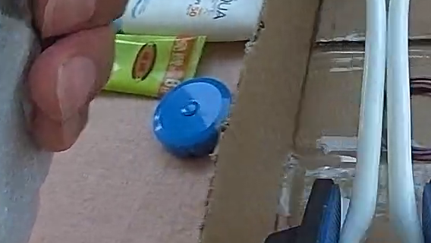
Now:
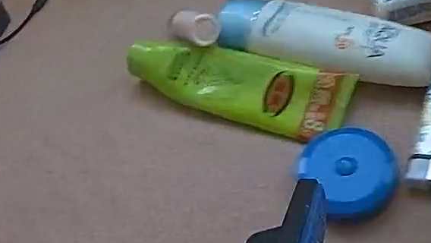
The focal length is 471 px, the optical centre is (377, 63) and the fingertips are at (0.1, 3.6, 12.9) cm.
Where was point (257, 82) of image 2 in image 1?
[127, 55]
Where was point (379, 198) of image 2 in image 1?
[216, 130]
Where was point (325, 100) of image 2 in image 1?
[181, 61]
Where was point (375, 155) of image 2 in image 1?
[215, 96]
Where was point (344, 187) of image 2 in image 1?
[186, 125]
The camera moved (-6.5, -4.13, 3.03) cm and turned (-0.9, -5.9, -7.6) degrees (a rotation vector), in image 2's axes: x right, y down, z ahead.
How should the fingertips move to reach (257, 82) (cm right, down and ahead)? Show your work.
Same point in image 1: (127, 55)
Lens distortion: too large to triangulate
Depth ≈ 26.9 cm
Right of the camera = (x − centre x) × depth / focal length = (257 − 377) × 26.9 / 471 = -6.9 cm
Down from the camera = (y − centre y) × depth / focal length = (82 − 63) × 26.9 / 471 = 1.1 cm
From the fingertips = (right, down, depth) − fingertips = (-6.9, 1.1, 26.9) − (0.1, 3.6, 12.9) = (-7.0, -2.5, 14.0) cm
Between the fingers? no
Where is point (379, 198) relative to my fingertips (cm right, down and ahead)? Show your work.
Same point in image 1: (216, 130)
Lens distortion: too large to triangulate
Depth ≈ 21.4 cm
Right of the camera ≈ 0.1 cm
Down from the camera ≈ 6.3 cm
From the fingertips = (right, down, depth) − fingertips = (0.1, 6.3, 21.4) − (0.1, 3.6, 12.9) = (0.0, 2.7, 8.5) cm
Between the fingers? no
